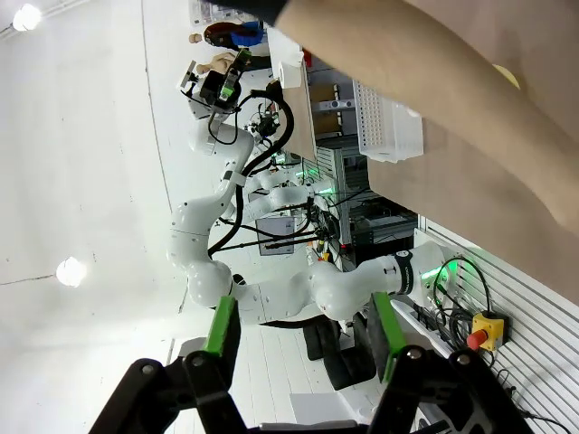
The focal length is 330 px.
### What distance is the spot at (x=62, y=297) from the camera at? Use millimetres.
4345

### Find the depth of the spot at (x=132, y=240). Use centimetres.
448.7

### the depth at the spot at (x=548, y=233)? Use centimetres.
36.1

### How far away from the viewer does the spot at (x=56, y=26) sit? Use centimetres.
341.4

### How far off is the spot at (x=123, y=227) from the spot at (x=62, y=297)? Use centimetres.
170.2

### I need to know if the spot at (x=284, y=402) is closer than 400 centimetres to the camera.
yes

